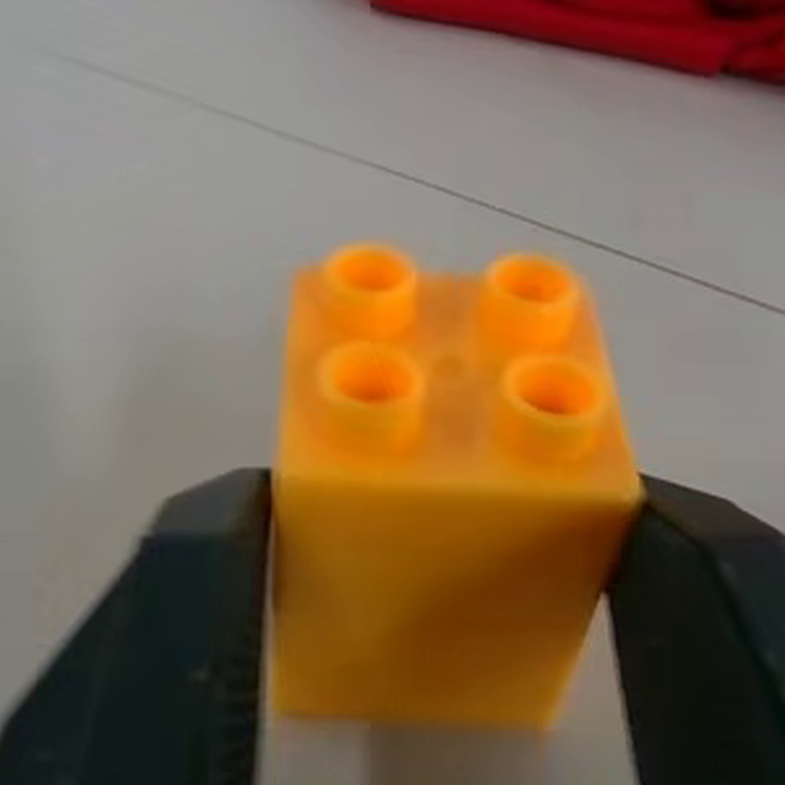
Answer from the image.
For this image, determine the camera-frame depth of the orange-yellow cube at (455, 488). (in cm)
8.7 cm.
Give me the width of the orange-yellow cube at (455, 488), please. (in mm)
31 mm.
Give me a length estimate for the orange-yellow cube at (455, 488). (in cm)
4.5 cm.
